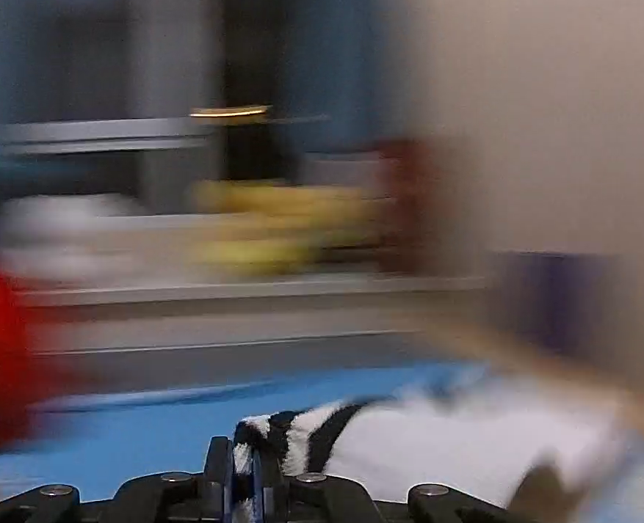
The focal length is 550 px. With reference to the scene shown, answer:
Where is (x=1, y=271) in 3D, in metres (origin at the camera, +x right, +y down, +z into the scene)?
(-0.527, 0.006, 0.799)

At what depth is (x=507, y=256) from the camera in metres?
1.270

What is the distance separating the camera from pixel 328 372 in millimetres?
1006

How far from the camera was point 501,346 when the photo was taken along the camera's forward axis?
105.5 cm

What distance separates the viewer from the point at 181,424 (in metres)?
0.757

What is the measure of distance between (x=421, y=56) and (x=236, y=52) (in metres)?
0.749

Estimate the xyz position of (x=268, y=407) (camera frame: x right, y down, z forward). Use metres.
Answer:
(-0.083, 0.229, 0.838)

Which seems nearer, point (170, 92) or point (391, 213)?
point (391, 213)

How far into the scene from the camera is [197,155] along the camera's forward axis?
2.013 m

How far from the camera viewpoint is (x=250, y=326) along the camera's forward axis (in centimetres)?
125.9

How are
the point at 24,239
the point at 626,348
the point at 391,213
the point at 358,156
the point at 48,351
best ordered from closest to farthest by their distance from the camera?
the point at 48,351 < the point at 24,239 < the point at 626,348 < the point at 391,213 < the point at 358,156

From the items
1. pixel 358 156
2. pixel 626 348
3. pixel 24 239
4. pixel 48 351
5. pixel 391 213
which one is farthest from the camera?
pixel 358 156

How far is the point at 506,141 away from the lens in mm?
1387

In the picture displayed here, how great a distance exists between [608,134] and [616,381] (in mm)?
550

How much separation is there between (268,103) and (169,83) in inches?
14.84

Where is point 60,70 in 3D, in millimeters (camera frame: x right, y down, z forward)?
(-951, -750, 1808)

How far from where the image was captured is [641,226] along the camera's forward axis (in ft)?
3.417

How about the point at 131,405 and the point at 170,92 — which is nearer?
the point at 131,405

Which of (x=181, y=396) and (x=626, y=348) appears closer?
(x=181, y=396)

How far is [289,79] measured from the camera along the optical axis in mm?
2027

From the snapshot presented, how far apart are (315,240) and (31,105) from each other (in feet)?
4.021

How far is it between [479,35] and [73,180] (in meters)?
1.132

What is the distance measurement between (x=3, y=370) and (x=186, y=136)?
1484mm
